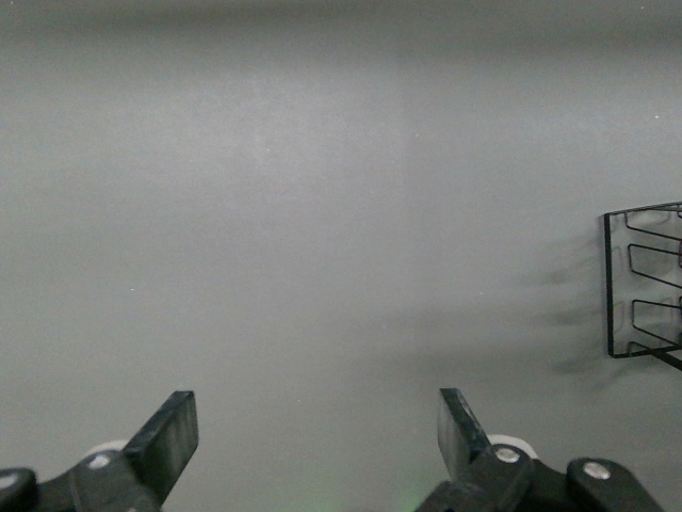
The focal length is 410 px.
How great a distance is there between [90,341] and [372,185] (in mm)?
515

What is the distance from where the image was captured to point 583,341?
0.642m

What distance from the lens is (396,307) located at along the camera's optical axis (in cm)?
64.1

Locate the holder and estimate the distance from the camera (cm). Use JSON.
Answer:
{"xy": [639, 284], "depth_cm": 62.7}

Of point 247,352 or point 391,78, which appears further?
point 247,352

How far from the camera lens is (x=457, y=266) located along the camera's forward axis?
63.1 cm

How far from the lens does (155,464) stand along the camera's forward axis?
0.390 ft

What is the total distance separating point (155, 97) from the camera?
0.607m

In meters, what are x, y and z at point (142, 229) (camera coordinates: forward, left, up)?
(0.634, 0.311, 0.047)

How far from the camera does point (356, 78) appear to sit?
0.597 m

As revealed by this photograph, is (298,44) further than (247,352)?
No

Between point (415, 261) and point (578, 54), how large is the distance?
37.6 cm

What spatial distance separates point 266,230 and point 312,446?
0.359 meters

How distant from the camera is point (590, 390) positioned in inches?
25.69

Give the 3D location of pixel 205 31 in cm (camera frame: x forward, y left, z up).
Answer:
(59.3, 20.1, 33.1)

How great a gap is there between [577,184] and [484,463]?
618 millimetres

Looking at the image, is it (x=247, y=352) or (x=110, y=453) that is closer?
(x=110, y=453)

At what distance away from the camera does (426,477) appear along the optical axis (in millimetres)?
678
